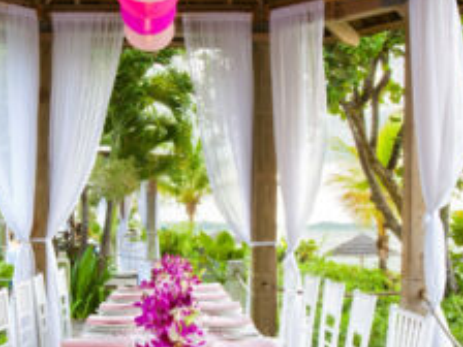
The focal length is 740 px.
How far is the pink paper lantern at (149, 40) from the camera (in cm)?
436.3
